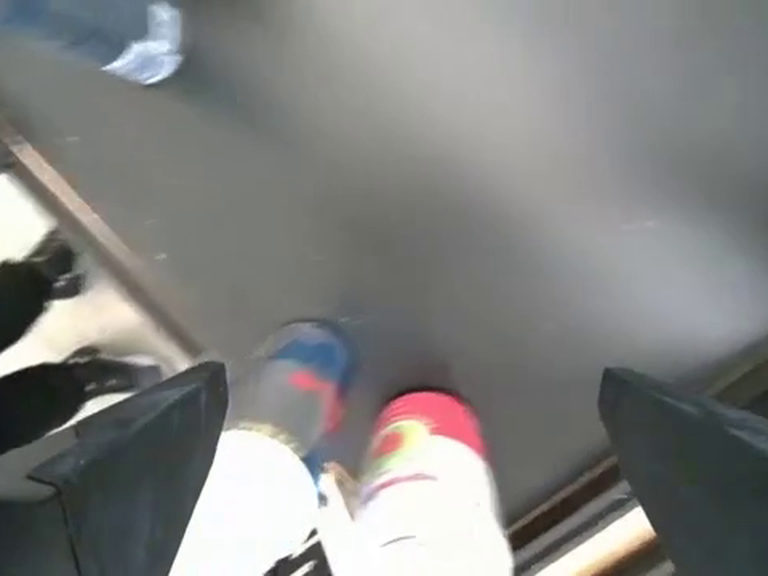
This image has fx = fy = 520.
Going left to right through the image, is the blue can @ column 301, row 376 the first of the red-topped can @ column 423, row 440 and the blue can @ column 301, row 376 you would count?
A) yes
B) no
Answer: A
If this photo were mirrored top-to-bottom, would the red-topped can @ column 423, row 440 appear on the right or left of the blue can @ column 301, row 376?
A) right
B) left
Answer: A
